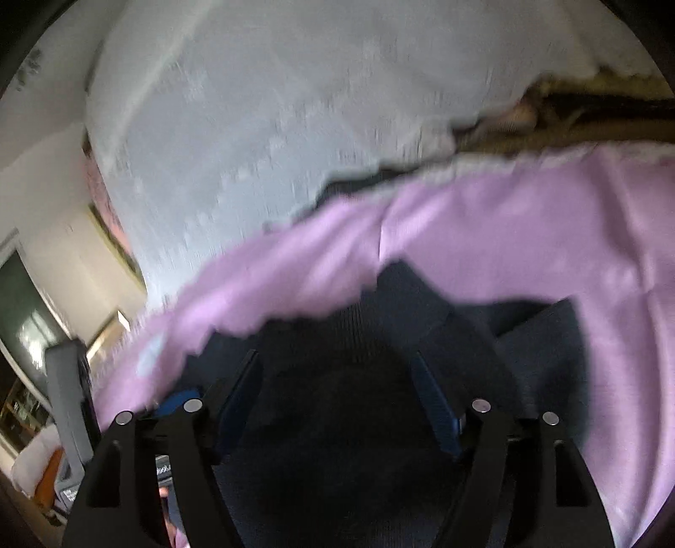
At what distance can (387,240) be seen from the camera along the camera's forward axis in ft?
0.844

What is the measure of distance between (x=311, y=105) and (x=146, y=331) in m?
0.700

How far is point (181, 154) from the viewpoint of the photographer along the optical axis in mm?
531

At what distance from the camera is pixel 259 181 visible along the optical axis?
1.765 feet

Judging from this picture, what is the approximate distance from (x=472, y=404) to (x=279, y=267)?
0.334 meters

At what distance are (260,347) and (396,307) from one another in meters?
0.139

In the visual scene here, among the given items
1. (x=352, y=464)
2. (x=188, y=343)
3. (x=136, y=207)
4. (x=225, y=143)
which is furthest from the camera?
(x=136, y=207)

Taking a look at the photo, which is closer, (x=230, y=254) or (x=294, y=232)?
(x=294, y=232)

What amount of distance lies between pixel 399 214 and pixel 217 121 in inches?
19.53

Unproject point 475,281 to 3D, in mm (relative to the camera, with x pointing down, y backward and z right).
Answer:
(-4, -171, 99)

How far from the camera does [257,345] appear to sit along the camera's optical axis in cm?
24.1

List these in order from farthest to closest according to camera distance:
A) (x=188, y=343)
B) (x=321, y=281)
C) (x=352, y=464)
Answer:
(x=188, y=343) → (x=321, y=281) → (x=352, y=464)

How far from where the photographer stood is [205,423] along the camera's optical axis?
6.6 centimetres

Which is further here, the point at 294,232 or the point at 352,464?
the point at 294,232

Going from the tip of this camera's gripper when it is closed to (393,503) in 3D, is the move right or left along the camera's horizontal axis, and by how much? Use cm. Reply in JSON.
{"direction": "right", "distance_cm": 2.3}

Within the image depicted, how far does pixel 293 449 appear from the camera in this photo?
0.123m

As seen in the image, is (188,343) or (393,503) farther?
(188,343)

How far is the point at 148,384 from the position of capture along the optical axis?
31.2cm

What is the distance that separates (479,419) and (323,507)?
0.280 feet

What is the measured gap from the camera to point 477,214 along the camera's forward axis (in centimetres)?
20.1

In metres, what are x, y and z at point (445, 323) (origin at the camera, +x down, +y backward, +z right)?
(0.023, -0.155, 0.067)

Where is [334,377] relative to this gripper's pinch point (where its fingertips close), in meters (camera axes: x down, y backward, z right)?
(0.022, -0.032, -0.004)

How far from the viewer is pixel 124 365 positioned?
492 millimetres

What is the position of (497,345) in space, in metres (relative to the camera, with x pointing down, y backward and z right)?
(0.032, -0.122, 0.087)

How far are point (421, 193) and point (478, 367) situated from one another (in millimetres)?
211

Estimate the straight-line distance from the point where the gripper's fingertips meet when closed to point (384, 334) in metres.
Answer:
0.056

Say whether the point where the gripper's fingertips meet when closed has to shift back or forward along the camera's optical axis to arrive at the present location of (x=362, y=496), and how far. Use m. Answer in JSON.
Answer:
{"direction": "back", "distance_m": 0.039}
